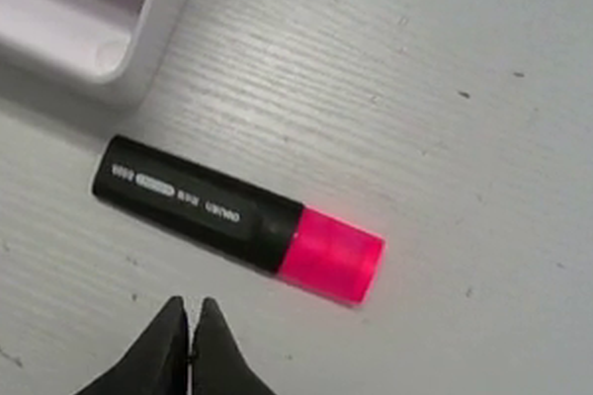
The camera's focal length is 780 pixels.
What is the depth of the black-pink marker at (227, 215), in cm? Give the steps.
Real size ≈ 10.5 cm
Edges: (101, 163), (373, 275)
Size in pixels = √((373 − 101)² + (275 − 163)²) = 294 px
Distance from the camera = focal length × real size ÷ size in pixels = 780 × 10.5 ÷ 294 = 27.9 cm
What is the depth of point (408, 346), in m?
0.290
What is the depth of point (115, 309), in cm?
28.7
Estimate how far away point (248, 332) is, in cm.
28.9
